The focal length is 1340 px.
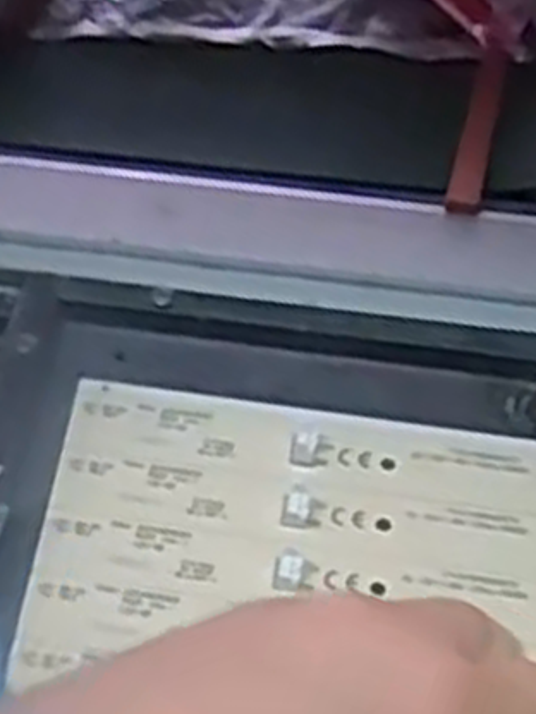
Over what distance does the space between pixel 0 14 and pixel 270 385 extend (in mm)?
177

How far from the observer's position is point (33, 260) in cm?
40.2

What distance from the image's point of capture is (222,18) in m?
0.486

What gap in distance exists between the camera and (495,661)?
0.229m

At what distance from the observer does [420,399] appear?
0.388 meters

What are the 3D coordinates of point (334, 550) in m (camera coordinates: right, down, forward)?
(0.017, 0.051, 0.354)

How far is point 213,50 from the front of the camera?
0.478 m

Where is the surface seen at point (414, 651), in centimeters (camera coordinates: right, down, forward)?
(2.4, 4.8, 21.8)

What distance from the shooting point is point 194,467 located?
36.9 cm

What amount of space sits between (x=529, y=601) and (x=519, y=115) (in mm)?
178

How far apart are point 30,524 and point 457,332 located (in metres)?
0.138

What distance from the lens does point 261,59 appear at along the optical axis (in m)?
0.479

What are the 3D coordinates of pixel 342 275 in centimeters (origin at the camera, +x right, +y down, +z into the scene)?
(2.2, -2.4, 41.1)

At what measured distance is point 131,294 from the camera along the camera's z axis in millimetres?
396

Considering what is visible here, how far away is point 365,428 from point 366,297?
4.5cm

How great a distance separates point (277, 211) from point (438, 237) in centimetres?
5.0

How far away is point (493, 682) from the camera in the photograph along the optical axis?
225 mm
